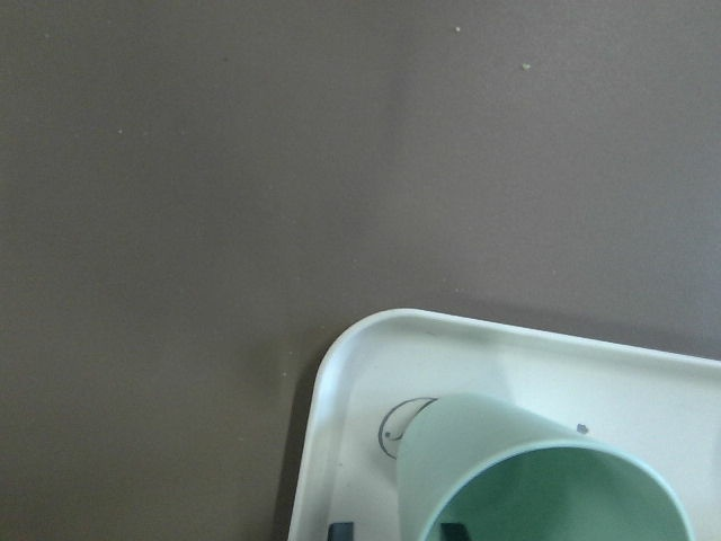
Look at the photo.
**Question:** Let me know the depth of pixel (662, 249). Report lengths in m. Leave out the unit.
**Answer:** 0.223

**Question:** What depth does the camera see pixel (225, 111) at? Report lengths in m. Leave out the unit.
**Answer:** 0.203

**Question:** How far away does pixel (578, 34) sit from the point where this was shot? Report lengths in m. Leave out the unit.
**Answer:** 0.215

**Question:** How far is pixel (16, 163) to pixel (112, 98)? Report lengths in m. Leave out the unit.
**Answer:** 0.043

**Question:** How far does pixel (112, 98) lie from the point of view of this shot? Report lengths in m. Leave out the unit.
**Answer:** 0.199

**Question:** In the actual world, pixel (321, 437) is how far from pixel (662, 249)? Report lengths in m. Leave out the unit.
**Answer:** 0.163

**Question:** How far into the scene is pixel (16, 163), counting from the camera? Report lengths in m. Leave out the unit.
**Answer:** 0.197

